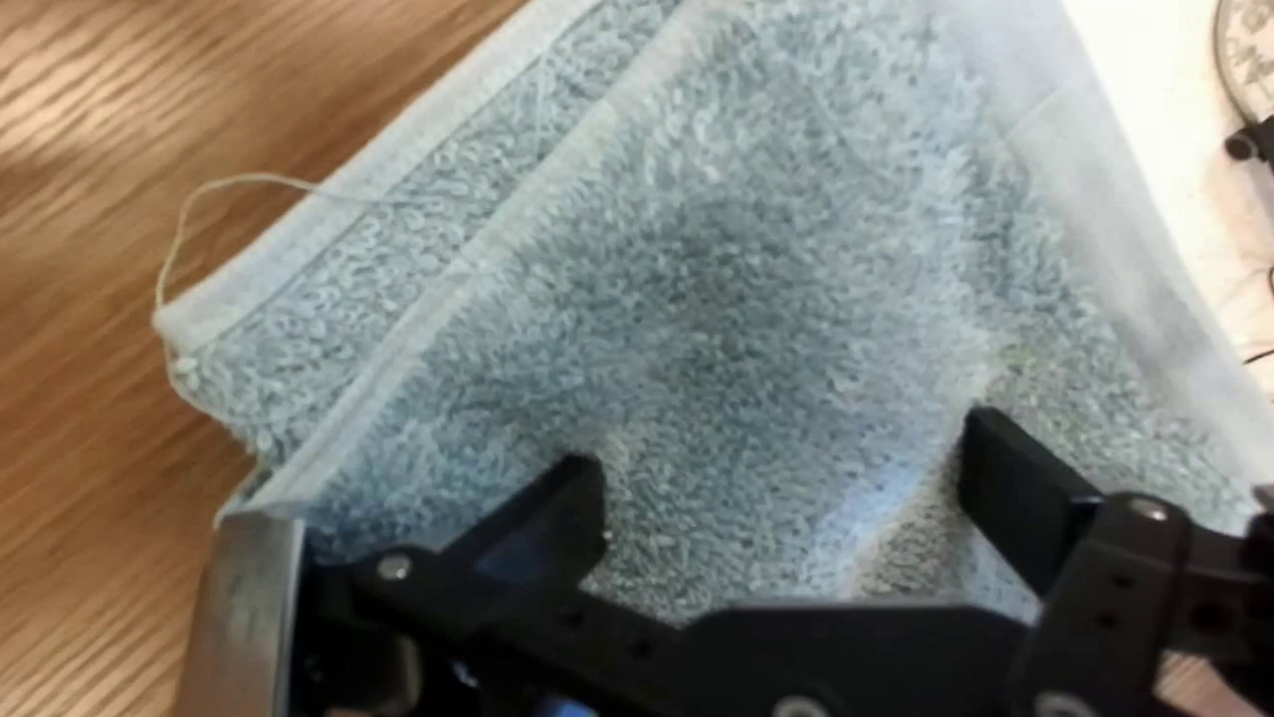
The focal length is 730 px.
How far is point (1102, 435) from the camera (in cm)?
16.9
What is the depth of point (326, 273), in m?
0.133
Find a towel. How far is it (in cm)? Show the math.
Pixel: (776, 235)
Edges: (159, 311), (1205, 311)
Size in the image = 1205 - 159 = 1046 px
Physical size ≈ 21.7 cm
Depth = focal length · physical size / size in the image = 730 · 21.7 / 1046 = 15.1 cm
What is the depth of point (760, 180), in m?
0.142
